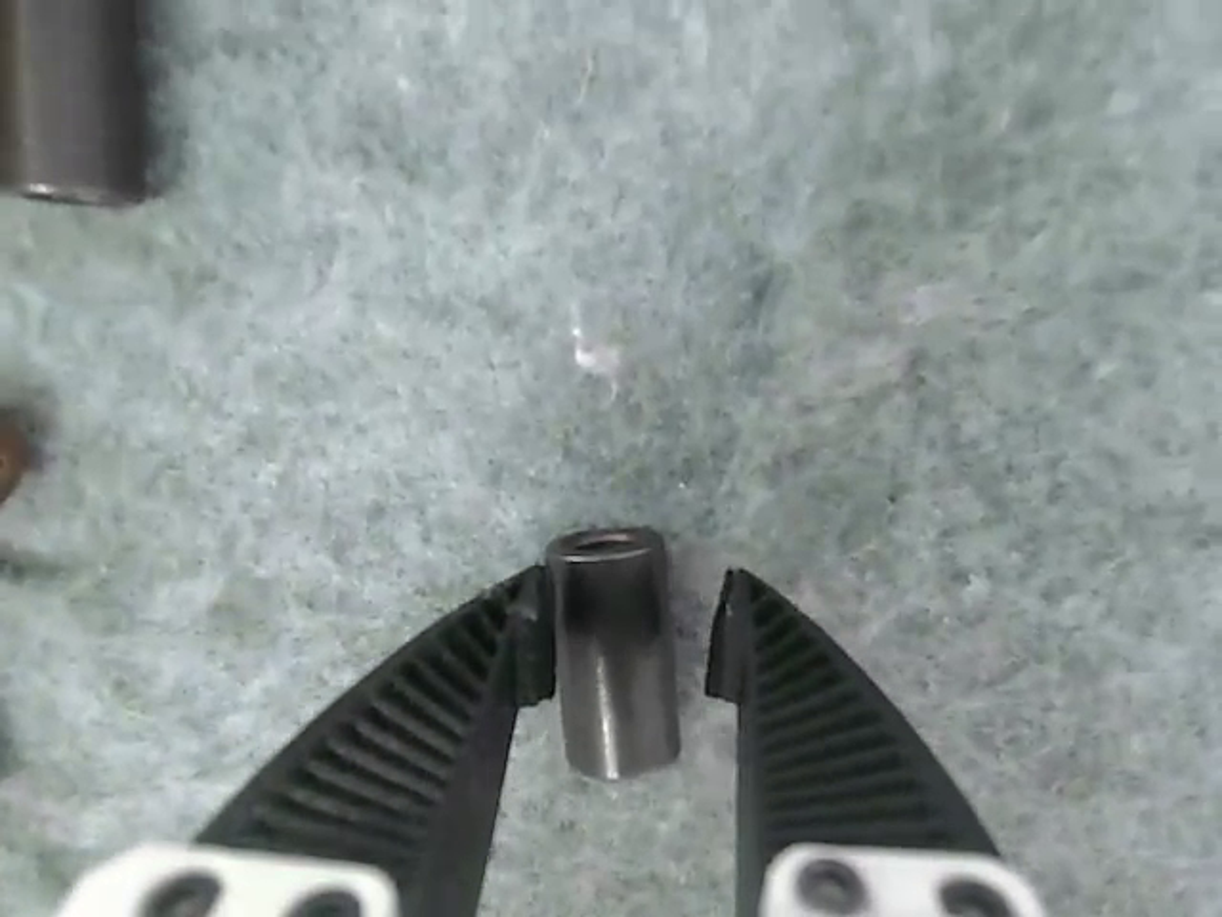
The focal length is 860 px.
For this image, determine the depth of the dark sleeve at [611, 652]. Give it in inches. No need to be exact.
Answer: 5
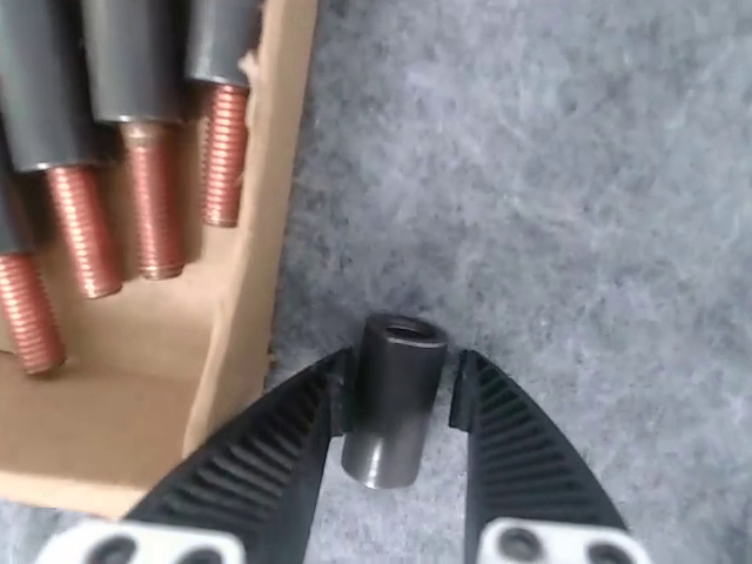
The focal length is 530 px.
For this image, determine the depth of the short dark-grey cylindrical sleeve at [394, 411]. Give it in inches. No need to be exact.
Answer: 5
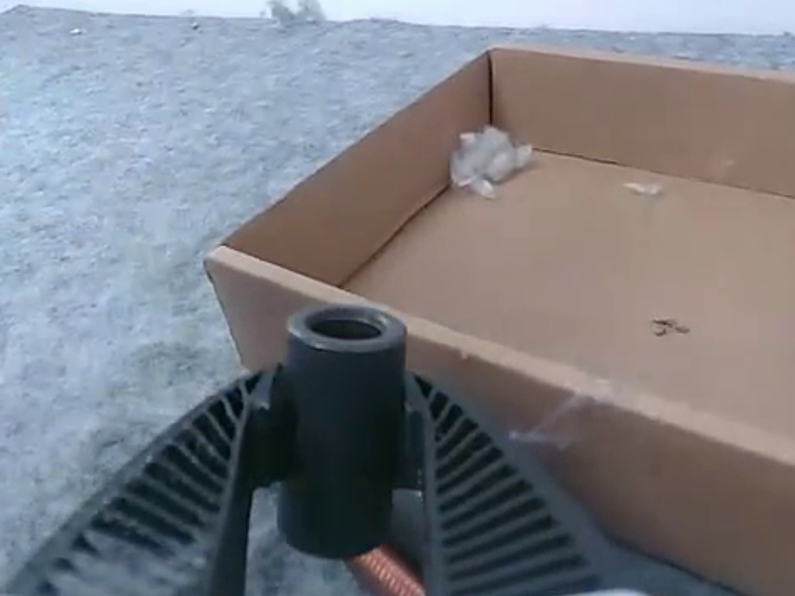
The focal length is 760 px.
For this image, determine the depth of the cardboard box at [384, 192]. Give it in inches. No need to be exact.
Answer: 10
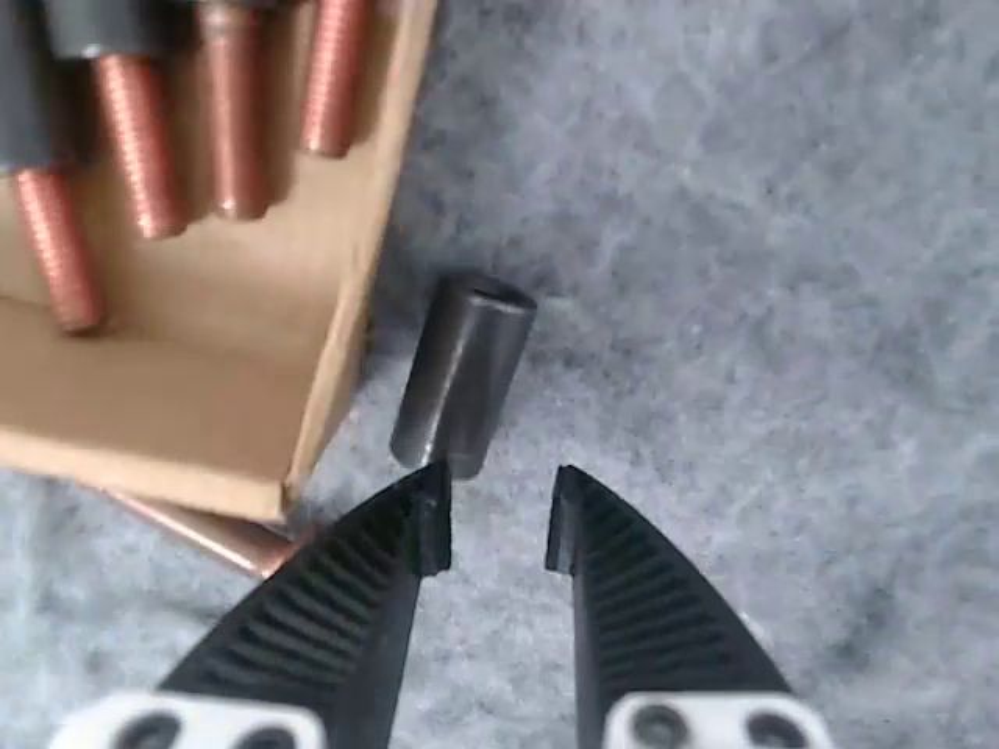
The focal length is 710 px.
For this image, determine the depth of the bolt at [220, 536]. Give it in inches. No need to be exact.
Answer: 6
